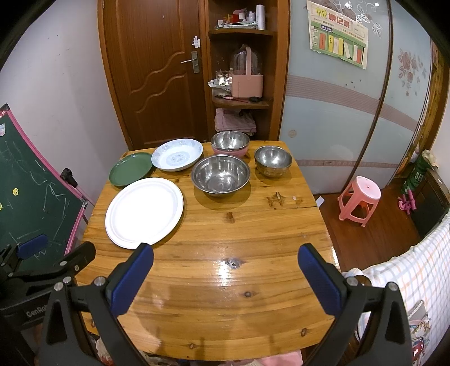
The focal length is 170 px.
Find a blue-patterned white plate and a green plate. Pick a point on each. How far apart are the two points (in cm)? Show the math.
Blue-patterned white plate: pixel (177, 154), depth ≈ 57.2 cm
Green plate: pixel (131, 169), depth ≈ 53.2 cm
Difference in the image plane ≈ 16.8 cm
Depth difference = 57.2 − 53.2 = 4.0 cm
Straight-line distance = √(difference in the image plane² + depth difference²) = √(16.8² + 4.0²) = 17.3 cm
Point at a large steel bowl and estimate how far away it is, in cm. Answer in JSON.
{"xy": [220, 174], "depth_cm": 48.2}
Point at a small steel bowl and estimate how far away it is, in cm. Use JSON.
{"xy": [272, 160], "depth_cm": 48.8}
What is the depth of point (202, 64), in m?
1.05
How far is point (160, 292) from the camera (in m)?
0.28
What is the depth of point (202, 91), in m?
1.23
